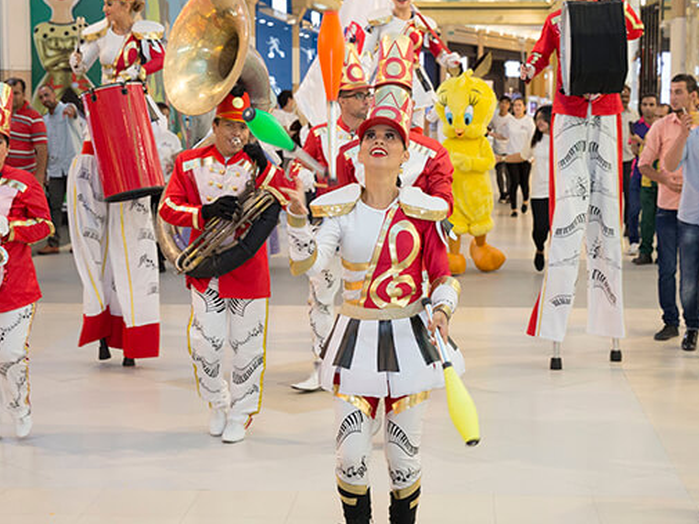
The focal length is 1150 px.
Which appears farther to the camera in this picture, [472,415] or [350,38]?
[350,38]

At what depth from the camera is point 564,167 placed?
693cm

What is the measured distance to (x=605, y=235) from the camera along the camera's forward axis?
7057 mm

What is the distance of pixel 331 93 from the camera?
5.74 metres

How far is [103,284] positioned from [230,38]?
7.58 ft

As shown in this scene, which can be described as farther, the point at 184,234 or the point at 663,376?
the point at 184,234

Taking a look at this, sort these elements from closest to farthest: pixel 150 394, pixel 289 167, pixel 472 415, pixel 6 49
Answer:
pixel 472 415 < pixel 289 167 < pixel 150 394 < pixel 6 49

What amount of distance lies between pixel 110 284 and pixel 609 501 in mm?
3686

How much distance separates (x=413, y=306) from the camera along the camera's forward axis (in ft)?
12.4

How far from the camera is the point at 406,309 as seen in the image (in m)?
3.77

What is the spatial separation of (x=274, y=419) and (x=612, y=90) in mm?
2744

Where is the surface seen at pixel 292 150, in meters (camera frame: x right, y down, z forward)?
(-0.30, -0.60, 6.16)

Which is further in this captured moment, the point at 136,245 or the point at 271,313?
the point at 271,313

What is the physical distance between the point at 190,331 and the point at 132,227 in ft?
4.84

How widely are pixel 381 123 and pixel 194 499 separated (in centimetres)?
190

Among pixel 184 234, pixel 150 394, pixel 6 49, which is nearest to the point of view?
pixel 150 394

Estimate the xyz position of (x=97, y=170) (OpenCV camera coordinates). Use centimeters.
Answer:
(-151, -55, 693)

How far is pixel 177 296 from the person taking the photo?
31.9ft

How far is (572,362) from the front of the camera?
7.25m

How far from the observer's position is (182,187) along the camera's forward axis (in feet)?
17.9

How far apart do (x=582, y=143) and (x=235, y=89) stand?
247 centimetres

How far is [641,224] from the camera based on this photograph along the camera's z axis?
37.9ft

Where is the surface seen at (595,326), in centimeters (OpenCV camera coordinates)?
(157, 42, 727)
